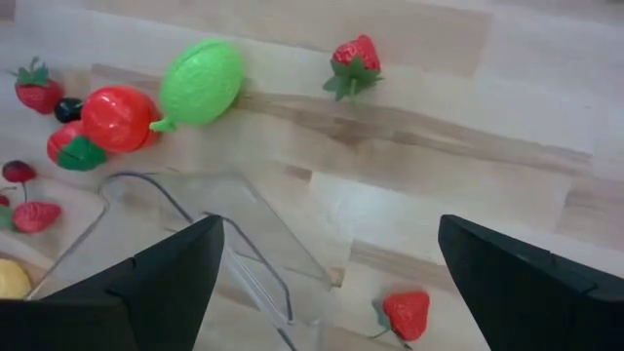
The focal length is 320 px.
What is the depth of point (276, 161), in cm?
25.5
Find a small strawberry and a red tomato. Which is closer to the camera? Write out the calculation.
Small strawberry: at (356, 64), depth ≈ 20.2 cm
Red tomato: at (118, 115), depth ≈ 24.0 cm
Compare the depths: 20.2 < 24.0
Closer: small strawberry
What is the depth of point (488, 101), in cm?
21.3
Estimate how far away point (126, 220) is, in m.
0.298
